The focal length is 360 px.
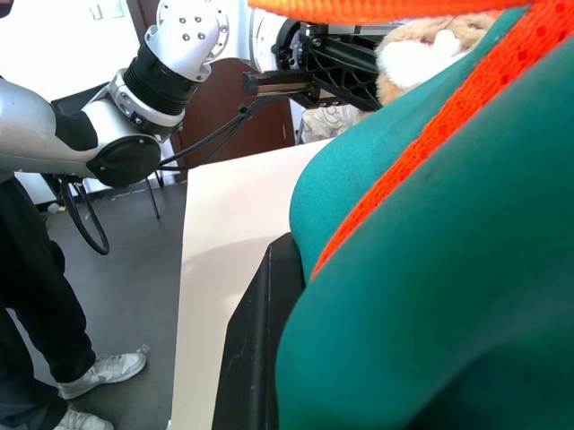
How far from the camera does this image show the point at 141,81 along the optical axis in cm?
28.7

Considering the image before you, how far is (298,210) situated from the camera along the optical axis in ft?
0.271

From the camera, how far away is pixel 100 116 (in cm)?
29.1

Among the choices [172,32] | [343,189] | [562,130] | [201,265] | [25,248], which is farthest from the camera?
[25,248]

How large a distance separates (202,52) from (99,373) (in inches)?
37.48

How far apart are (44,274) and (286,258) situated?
3.182 ft

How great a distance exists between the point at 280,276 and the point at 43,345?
1.054m

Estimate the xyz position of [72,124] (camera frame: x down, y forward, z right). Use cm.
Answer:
(-7.0, 27.5, -16.5)

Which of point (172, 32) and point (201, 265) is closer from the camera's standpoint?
point (172, 32)

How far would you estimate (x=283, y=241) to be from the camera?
0.086 m

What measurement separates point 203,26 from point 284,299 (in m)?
0.259

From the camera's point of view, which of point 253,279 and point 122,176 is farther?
point 122,176

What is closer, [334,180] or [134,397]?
[334,180]

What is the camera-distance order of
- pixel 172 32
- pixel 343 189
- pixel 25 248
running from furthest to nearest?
pixel 25 248 > pixel 172 32 > pixel 343 189

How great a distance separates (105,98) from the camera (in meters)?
0.299

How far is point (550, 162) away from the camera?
39 millimetres

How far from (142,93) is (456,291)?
0.992 ft

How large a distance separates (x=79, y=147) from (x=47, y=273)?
731 millimetres

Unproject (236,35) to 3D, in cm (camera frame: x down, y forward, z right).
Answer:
(-15.7, 30.8, -4.0)

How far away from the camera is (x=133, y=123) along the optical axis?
0.988ft

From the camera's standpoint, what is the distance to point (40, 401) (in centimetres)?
82.7

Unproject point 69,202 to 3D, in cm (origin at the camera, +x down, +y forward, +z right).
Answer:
(-1.0, 31.9, -19.3)

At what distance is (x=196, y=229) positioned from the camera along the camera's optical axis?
0.491 meters
